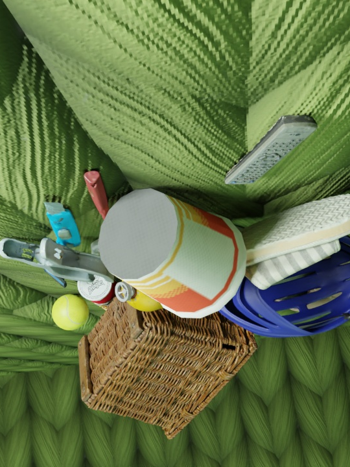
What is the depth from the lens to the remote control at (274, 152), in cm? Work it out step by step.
Edge pixels: (227, 184), (308, 115)
True size across the line of sight: about 9.5 cm
Apparent size = sqrt((308 - 227)^2 + (184 - 115)^2) = 106 px
Focal length: about 590 px
Distance from the camera = focal length * true size / apparent size = 590 * 9.5 / 106 = 52.9 cm
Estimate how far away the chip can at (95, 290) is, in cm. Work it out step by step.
Edge pixels: (76, 286), (115, 286)
True size across the line of sight: about 6.4 cm
Apparent size = 115 - 76 = 39 px
Distance from the camera = focal length * true size / apparent size = 590 * 6.4 / 39 = 96.8 cm
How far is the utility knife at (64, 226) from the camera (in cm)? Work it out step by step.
Edge pixels: (55, 202), (70, 246)
True size across the line of sight: about 5.2 cm
Apparent size = sqrt((70 - 55)^2 + (246 - 202)^2) = 46 px
Distance from the camera = focal length * true size / apparent size = 590 * 5.2 / 46 = 66.7 cm
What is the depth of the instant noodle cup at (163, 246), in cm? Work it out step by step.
Edge pixels: (105, 218), (240, 286)
True size across the line of sight: about 16.0 cm
Apparent size = sqrt((240 - 105)^2 + (286 - 218)^2) = 151 px
Distance from the camera = focal length * true size / apparent size = 590 * 16.0 / 151 = 62.5 cm
